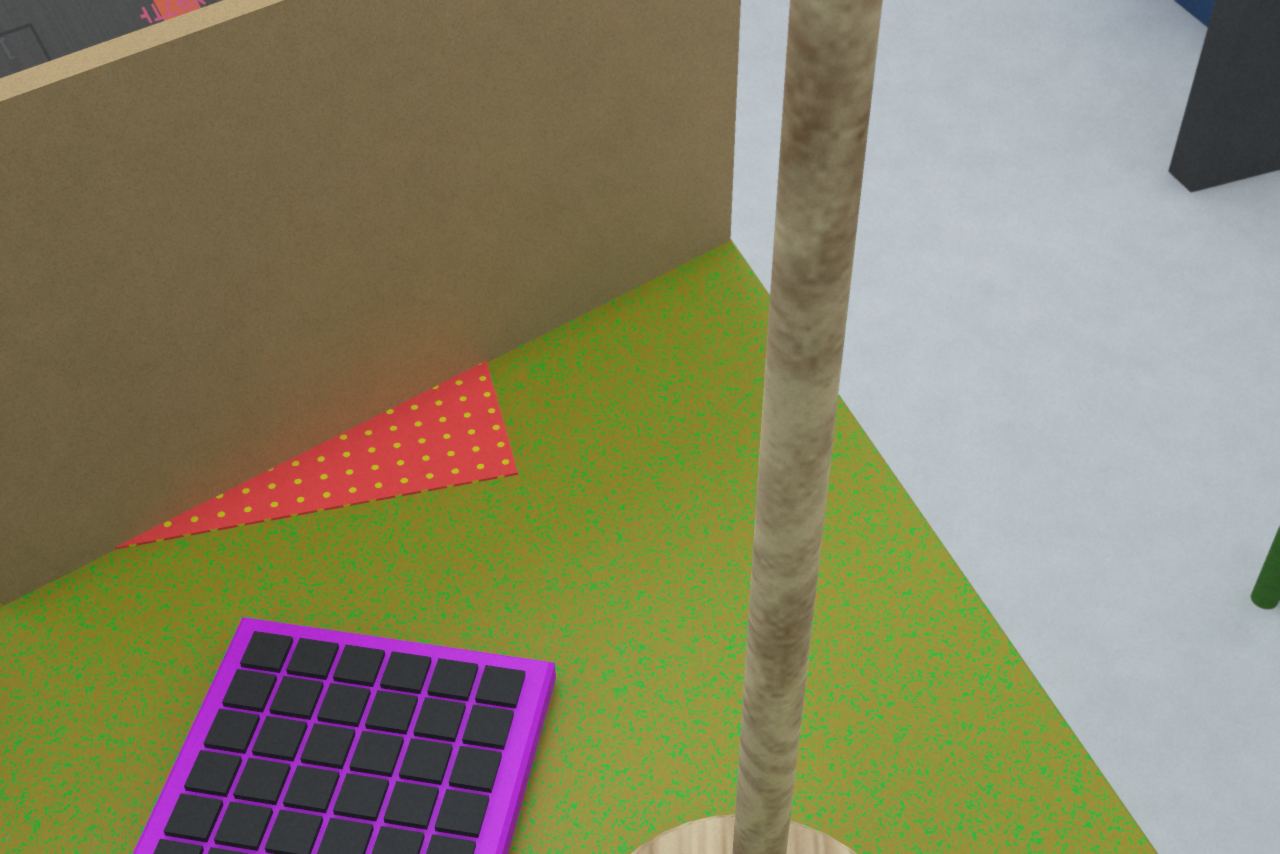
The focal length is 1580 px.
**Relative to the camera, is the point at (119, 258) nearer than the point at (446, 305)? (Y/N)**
Y

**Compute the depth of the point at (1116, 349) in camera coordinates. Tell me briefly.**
About 76.6 inches.

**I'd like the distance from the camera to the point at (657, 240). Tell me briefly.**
31.4 inches or so.

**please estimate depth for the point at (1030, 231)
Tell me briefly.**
Close to 83.4 inches.

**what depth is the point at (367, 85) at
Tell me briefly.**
24.7 inches or so.

